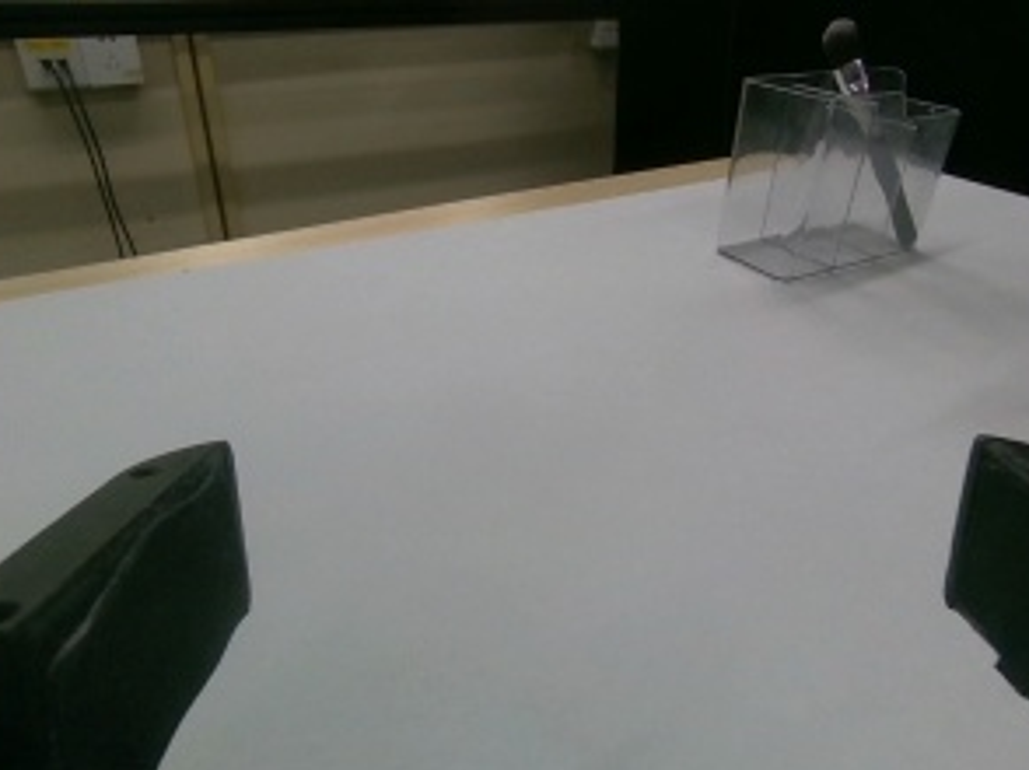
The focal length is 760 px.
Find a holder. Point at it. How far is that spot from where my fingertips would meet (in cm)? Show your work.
Where the fingertips would meet: pixel (591, 464), depth ~ 11.2 cm
Holder: pixel (803, 194), depth ~ 40.6 cm
Forward = object depth - fingertip depth = 40.6 - 11.2 = 29.4 cm
Right of the fingertips ~ 14.2 cm
Down from the fingertips ~ -12.8 cm
Total distance = sqrt(forward**2 + right**2 + down**2) = sqrt(29.4**2 + 14.2**2 + (-12.8)**2) = 35.1 cm
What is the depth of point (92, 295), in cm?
38.6
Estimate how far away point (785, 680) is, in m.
0.204
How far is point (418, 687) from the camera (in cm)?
19.9
